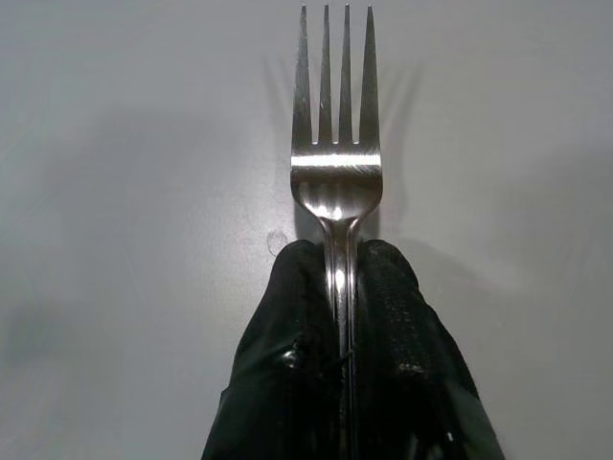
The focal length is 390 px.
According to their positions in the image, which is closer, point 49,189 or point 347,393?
point 347,393

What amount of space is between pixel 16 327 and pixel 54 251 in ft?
0.08

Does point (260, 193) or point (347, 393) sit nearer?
point (347, 393)

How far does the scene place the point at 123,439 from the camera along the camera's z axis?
9.8 centimetres

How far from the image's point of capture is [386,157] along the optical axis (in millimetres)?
120

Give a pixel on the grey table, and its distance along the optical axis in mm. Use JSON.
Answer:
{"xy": [124, 193], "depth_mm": 124}

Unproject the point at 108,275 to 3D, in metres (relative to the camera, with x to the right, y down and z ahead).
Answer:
(-0.059, 0.015, 0.115)

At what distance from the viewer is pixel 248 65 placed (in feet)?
0.45

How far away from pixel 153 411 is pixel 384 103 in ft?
0.37

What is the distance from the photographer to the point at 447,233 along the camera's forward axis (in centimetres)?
11.1

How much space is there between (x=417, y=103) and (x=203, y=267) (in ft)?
0.28

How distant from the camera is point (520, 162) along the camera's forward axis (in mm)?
118

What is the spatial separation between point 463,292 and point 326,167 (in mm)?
50

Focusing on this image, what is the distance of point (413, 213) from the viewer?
11.4 cm

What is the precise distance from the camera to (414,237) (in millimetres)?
111

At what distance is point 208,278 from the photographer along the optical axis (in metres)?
0.11

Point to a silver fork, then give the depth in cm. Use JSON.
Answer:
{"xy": [335, 162], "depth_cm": 10.2}

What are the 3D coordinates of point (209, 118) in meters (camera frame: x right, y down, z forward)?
(-0.033, -0.036, 0.131)
